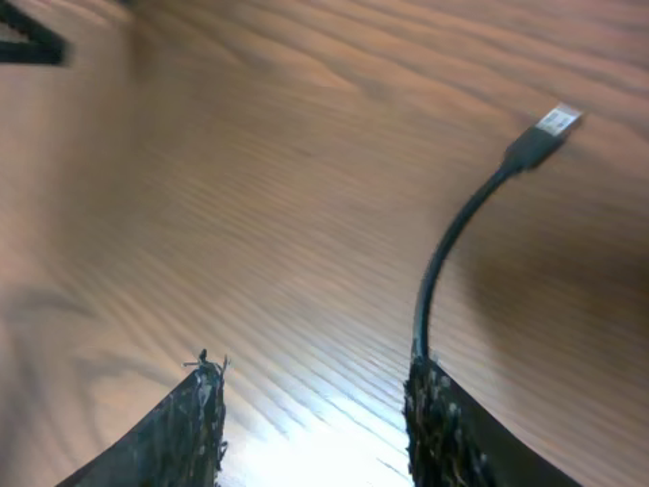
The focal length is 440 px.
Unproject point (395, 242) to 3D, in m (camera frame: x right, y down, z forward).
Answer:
(0.034, 0.000, 0.212)

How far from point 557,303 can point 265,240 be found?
142mm

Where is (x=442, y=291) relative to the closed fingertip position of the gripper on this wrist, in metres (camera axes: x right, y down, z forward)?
(0.057, -0.013, 0.105)

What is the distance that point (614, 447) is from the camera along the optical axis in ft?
0.54

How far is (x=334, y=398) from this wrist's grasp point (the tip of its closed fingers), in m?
0.12

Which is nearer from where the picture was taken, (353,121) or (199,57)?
(353,121)

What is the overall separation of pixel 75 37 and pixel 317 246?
0.29 metres

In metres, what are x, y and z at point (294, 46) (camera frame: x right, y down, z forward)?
(-0.018, -0.118, 0.261)

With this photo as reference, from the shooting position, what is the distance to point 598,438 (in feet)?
0.55

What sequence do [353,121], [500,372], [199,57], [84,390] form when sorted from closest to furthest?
[500,372] → [353,121] → [84,390] → [199,57]

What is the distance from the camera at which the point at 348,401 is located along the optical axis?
8.01 inches

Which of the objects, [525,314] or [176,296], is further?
[176,296]

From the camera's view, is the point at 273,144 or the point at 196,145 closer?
the point at 273,144

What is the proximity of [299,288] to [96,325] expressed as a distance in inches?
5.53

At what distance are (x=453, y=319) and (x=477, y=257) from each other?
30 mm

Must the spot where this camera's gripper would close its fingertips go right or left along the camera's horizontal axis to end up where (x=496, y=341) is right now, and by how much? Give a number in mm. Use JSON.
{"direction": "right", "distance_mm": 76}

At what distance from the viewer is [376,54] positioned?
9.40 inches

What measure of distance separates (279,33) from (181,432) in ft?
0.84

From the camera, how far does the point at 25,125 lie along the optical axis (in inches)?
13.56

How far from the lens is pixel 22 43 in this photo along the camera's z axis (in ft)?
0.79

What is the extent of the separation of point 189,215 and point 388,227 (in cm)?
12.2

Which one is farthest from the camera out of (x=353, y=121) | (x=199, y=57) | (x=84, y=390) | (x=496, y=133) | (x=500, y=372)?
(x=199, y=57)

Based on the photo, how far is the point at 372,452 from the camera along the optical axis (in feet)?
0.64

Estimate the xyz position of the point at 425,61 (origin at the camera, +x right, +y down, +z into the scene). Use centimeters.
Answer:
(5.2, -9.4, 22.7)

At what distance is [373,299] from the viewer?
210 mm

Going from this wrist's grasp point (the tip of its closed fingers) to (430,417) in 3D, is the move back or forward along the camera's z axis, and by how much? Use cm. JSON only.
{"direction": "back", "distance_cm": 1.8}

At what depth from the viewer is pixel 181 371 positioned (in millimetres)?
240
